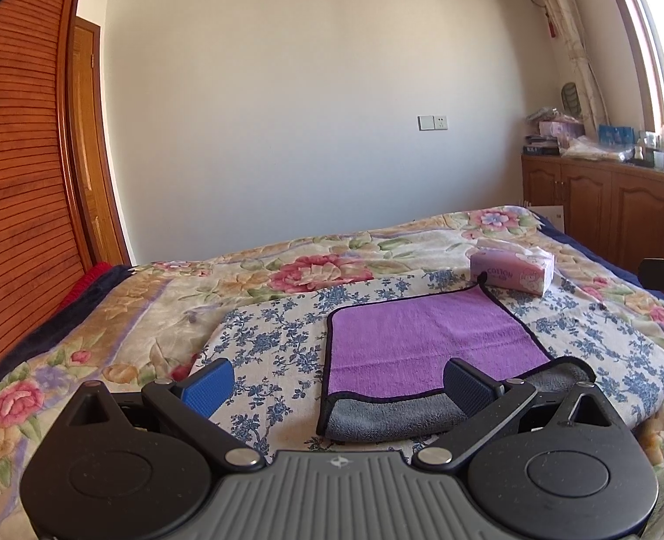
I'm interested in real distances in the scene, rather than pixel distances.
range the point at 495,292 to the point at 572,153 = 121.0 cm
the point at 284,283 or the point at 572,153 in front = the point at 284,283
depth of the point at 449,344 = 39.5 cm
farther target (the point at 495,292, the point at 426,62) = the point at 426,62
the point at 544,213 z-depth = 145.0 cm
